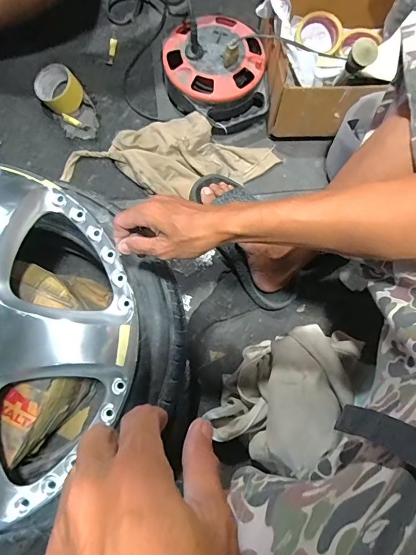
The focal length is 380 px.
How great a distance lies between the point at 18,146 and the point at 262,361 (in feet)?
2.14

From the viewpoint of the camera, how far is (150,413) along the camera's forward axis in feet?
0.68

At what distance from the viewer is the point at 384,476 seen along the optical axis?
24.2 centimetres

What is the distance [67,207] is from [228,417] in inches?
15.89

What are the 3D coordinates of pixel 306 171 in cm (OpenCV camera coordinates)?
(20.8, -22.4, 79.3)

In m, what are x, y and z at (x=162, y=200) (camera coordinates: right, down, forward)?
(-0.053, -0.088, 0.431)

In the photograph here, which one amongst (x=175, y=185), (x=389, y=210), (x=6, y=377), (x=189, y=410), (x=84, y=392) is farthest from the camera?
(x=175, y=185)

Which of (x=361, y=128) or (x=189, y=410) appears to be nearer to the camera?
(x=189, y=410)

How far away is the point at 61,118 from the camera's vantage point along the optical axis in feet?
2.65

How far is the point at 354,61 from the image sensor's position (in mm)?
606

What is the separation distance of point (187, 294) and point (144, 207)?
31.0 centimetres

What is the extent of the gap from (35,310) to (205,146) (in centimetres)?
48.1

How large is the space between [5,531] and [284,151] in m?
0.79

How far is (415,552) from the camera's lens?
0.20m

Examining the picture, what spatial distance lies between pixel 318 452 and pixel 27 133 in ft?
2.66

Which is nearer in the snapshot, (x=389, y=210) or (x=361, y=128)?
(x=389, y=210)

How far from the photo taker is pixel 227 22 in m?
0.78

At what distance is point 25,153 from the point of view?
77.7 cm

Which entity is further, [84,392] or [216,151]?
[216,151]

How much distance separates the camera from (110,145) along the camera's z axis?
0.75 meters

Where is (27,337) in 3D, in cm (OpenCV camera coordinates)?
(-20.2, 6.7, 42.0)

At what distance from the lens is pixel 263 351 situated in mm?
663

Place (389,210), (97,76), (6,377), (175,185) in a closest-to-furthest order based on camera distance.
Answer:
(389,210) → (6,377) → (175,185) → (97,76)
